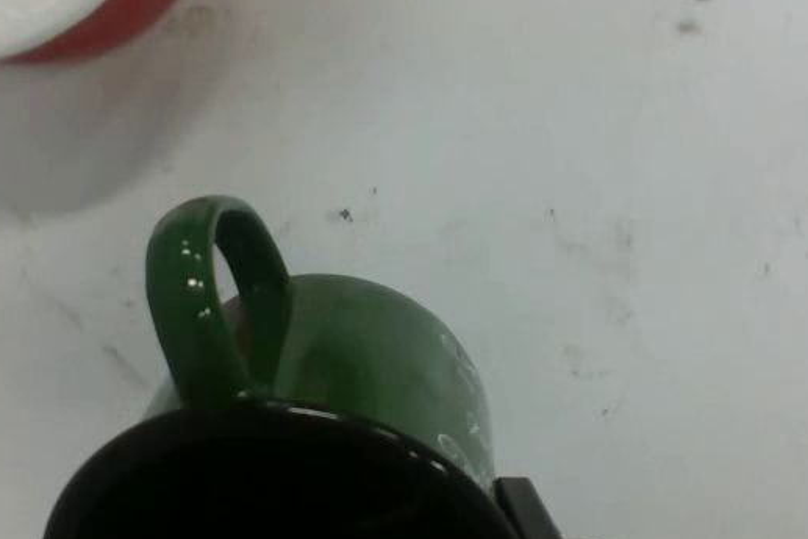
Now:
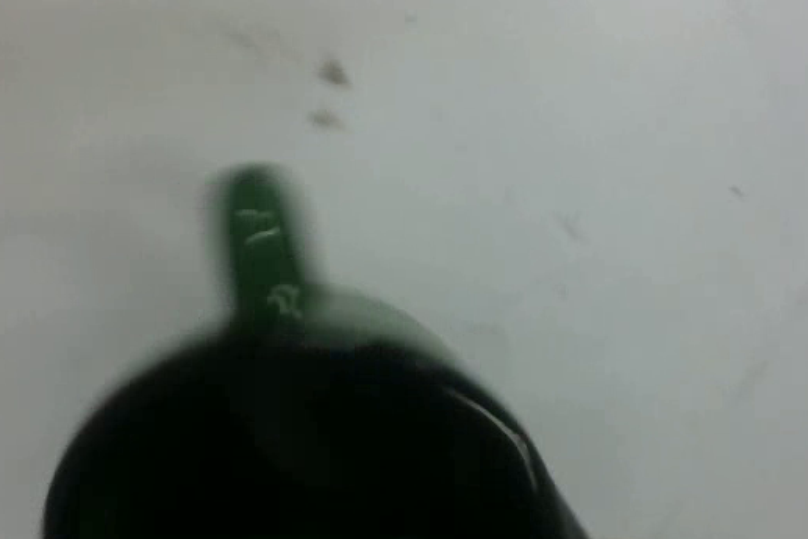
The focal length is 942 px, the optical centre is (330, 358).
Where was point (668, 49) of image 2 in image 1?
out of view
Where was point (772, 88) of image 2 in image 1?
out of view
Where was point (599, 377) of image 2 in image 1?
out of view
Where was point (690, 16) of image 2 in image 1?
out of view
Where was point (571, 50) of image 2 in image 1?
out of view
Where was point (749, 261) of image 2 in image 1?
out of view
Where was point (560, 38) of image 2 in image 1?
out of view
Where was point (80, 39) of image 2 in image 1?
out of view
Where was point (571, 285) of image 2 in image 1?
out of view
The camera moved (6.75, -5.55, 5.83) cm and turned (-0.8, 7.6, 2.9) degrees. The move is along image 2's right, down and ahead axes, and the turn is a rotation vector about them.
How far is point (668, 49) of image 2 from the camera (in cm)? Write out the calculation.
In image 1: out of view, so can't triangulate
Depth by eye: about 23.1 cm
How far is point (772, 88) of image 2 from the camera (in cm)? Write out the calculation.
In image 1: out of view, so can't triangulate
Depth by eye: about 22.6 cm
